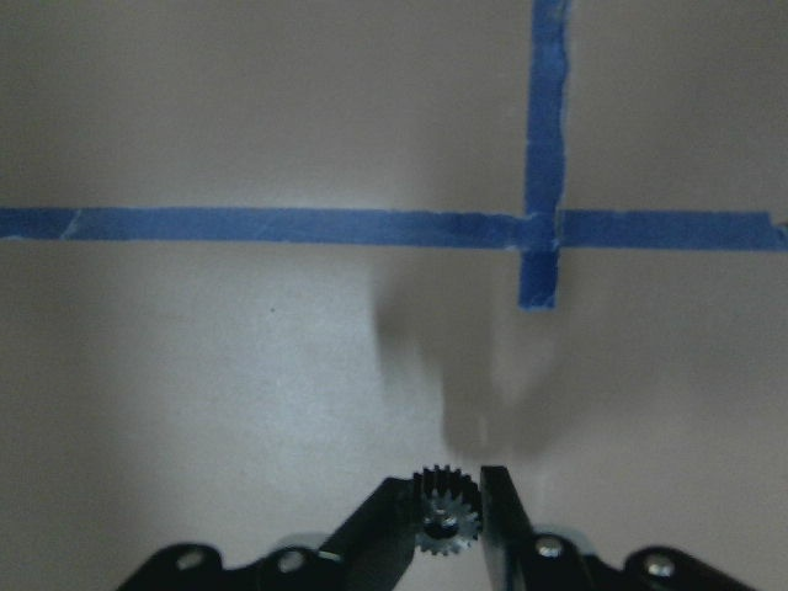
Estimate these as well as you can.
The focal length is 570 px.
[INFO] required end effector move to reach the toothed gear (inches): right by 0.0, up by 0.4, back by 0.7
